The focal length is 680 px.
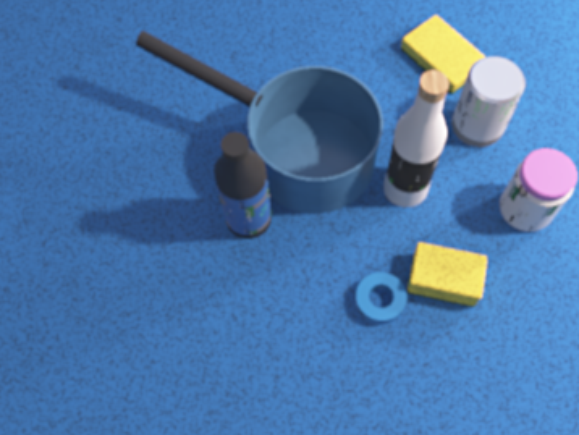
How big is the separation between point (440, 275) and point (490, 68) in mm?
277

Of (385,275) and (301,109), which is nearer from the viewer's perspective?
(385,275)

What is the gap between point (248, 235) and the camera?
0.887m

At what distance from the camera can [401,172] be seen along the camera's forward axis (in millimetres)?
840

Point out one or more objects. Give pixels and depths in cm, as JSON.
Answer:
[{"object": "can", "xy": [487, 101], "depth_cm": 85.7}, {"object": "jar", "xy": [537, 190], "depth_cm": 80.8}, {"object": "sponge", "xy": [440, 50], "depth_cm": 99.5}]

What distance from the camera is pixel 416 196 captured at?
2.914ft

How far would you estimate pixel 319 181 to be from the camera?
0.829 metres

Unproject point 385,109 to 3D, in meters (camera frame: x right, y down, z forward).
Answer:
(0.139, -0.156, 0.983)

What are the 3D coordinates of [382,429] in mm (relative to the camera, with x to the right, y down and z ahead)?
(110, 251, 785)

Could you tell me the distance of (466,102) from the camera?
890 mm

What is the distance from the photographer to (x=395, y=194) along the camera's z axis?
89.5cm

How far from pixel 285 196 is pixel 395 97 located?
0.239 m

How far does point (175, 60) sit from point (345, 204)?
28.5 cm

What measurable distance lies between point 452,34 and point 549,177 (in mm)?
301

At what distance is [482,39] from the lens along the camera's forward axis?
103.4cm

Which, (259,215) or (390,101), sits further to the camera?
(390,101)

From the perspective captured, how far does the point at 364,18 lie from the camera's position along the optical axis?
1056 millimetres
